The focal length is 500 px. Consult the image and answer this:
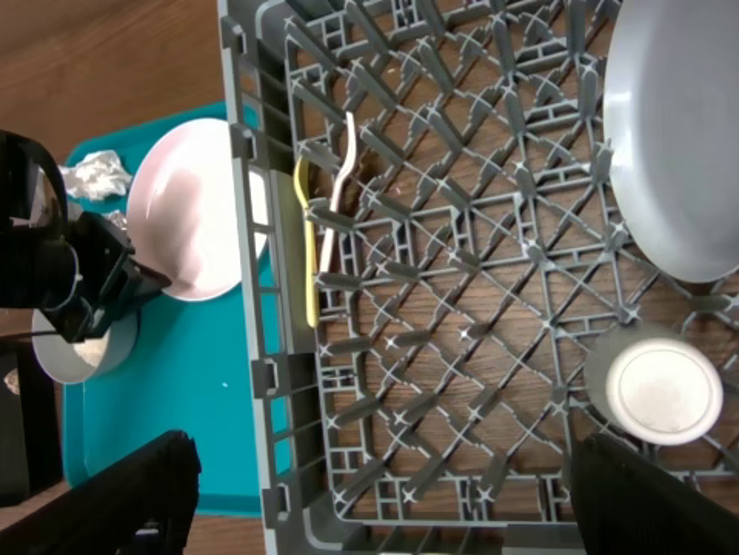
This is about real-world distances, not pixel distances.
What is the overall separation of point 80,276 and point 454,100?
347mm

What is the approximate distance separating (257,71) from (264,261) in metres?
0.168

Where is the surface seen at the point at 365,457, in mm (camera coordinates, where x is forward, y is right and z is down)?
(432, -3, 155)

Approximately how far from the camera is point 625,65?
316 mm

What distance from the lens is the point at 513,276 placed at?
401mm

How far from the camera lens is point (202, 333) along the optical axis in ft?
1.716

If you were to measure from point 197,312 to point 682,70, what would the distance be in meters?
0.463

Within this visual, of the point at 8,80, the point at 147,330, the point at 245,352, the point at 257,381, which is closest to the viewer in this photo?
the point at 257,381

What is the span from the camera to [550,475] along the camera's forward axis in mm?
376

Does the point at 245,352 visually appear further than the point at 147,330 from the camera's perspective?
No

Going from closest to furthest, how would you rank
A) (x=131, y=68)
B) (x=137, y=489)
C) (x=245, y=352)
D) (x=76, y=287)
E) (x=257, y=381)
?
(x=137, y=489), (x=257, y=381), (x=76, y=287), (x=245, y=352), (x=131, y=68)

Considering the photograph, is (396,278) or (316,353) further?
(316,353)

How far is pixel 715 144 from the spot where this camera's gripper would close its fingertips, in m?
0.278

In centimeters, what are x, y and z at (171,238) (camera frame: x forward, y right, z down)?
(54.2, -21.2, -4.2)

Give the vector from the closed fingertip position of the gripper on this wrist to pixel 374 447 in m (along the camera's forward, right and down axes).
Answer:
(0.341, 0.003, 0.114)

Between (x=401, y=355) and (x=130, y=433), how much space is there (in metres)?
0.329

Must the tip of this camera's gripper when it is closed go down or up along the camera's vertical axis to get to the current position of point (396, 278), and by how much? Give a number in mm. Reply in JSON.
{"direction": "up", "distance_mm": 34}

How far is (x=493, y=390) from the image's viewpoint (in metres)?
0.401

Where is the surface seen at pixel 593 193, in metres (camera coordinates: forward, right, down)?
(0.380, 0.173, -0.065)

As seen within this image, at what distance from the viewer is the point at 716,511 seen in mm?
62

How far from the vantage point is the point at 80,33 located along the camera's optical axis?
635 mm

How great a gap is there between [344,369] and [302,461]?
8.4cm

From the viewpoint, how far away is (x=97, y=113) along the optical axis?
0.612m

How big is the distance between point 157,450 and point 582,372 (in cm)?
35.5

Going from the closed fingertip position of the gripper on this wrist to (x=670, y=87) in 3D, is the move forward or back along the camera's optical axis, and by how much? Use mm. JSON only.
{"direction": "forward", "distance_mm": 199}

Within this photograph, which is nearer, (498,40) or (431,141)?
(498,40)

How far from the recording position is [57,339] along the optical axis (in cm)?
57.0
